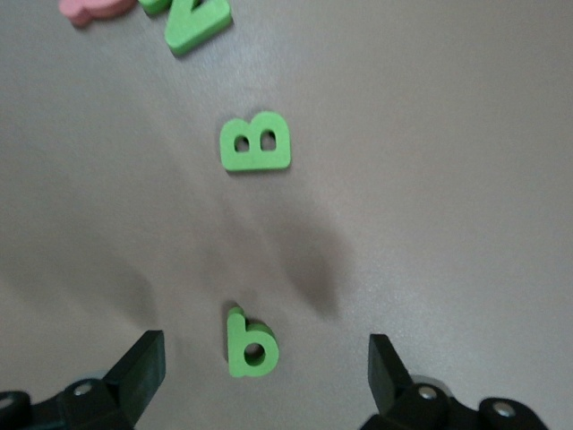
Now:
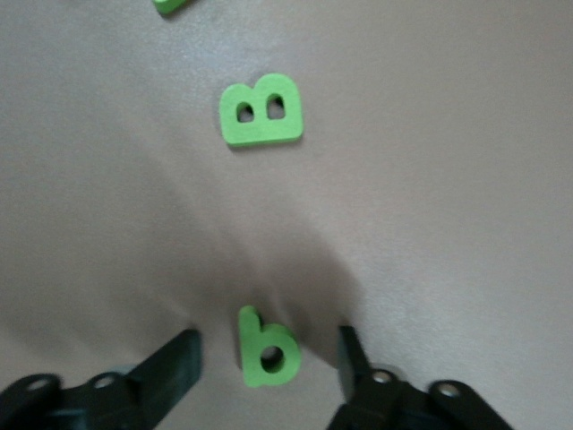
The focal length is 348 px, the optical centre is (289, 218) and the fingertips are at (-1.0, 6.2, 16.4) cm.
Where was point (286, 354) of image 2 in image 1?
[266, 350]
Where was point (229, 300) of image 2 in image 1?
[219, 300]
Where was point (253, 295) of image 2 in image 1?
[240, 296]
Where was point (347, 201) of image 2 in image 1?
[327, 221]
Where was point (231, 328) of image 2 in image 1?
[220, 324]
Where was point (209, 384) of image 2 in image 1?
[198, 373]
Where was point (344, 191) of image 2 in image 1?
[325, 213]
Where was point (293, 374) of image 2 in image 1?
[271, 368]
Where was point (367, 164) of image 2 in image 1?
[346, 191]
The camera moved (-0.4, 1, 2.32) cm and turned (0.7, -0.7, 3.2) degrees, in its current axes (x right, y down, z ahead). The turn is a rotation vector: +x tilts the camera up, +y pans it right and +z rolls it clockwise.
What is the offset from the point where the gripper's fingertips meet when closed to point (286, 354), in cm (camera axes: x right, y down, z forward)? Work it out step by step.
Match in image 1: (266, 350)
Lens distortion: small
With the camera's turn undone = (266, 350) rotated by (-0.7, 0.7, -3.2) degrees = (278, 356)
Parallax in x = 278 − 286 = -8 px, too small to triangulate
Depth ≈ 14.3 cm
Right of the camera = (x − centre x) × depth ÷ focal length = (286 − 289) × 14.3 ÷ 348 = -0.1 cm
Down from the camera = (y − centre y) × depth ÷ focal length = (354 − 218) × 14.3 ÷ 348 = 5.6 cm
From the fingertips = (right, down, depth) − fingertips = (-0.1, 5.6, 14.3) − (-1.0, 6.2, 16.4) = (0.9, -0.6, -2.1) cm
Would the fingertips close on that exact spot? yes
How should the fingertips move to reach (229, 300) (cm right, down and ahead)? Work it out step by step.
Match in image 1: (219, 300)
Lens distortion: small
With the camera's turn undone = (219, 300) rotated by (-0.7, 0.7, -3.2) degrees = (228, 308)
Parallax in y = 308 − 300 = 8 px, too small to triangulate
Depth ≈ 14.6 cm
Right of the camera = (x − centre x) × depth ÷ focal length = (229 − 289) × 14.6 ÷ 348 = -2.5 cm
Down from the camera = (y − centre y) × depth ÷ focal length = (300 − 218) × 14.6 ÷ 348 = 3.4 cm
From the fingertips = (right, down, depth) − fingertips = (-2.5, 3.4, 14.6) − (-1.0, 6.2, 16.4) = (-1.5, -2.8, -1.8) cm
Would the fingertips close on that exact spot? no
